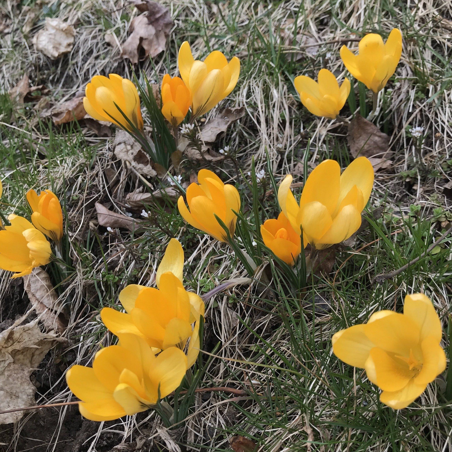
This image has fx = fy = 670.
> Can you estimate how wide the open crocus flower seen at x=161, y=309 actually is, in inches?
2.2 in
> Set the gripper width for the crocus petal seen at x=394, y=333: how wide is it, in inches?
1.0 in
> Length of the straight line joining the crocus petal seen at x=394, y=333 and the open crocus flower seen at x=161, y=309, in inches?
4.7 in
